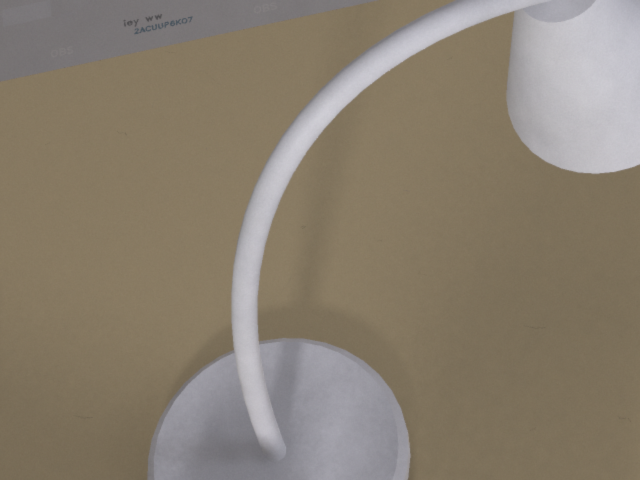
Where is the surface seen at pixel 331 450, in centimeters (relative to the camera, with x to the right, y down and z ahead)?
(0.6, 11.8, 91.4)

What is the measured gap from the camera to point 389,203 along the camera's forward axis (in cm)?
101.7

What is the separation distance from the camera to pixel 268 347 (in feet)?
3.137

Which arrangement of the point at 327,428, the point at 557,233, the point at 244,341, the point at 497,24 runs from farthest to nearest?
1. the point at 497,24
2. the point at 557,233
3. the point at 327,428
4. the point at 244,341

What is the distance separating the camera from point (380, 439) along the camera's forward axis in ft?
2.993

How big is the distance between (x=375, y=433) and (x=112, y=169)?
27.4 centimetres

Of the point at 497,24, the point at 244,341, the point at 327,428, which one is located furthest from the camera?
the point at 497,24

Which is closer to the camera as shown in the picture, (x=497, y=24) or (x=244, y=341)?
(x=244, y=341)

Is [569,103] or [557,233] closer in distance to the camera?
[569,103]

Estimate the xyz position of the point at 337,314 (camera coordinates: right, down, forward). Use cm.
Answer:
(1.1, 4.5, 98.1)

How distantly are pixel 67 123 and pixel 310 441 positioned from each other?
30.7 cm

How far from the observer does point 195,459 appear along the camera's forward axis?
3.036 feet

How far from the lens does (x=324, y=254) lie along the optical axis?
100.5 cm

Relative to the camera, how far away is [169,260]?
1.022 metres

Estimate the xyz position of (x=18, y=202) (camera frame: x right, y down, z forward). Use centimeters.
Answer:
(-19.7, -2.4, 106.7)

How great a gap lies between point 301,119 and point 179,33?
163.7 centimetres

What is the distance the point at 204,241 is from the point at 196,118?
0.320ft

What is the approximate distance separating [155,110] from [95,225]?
0.094 meters

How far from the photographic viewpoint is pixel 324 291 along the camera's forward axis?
0.991 metres

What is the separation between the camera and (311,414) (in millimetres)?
928

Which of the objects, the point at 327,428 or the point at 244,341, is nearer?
the point at 244,341

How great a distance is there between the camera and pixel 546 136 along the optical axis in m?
0.783

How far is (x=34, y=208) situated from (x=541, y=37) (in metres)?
0.442
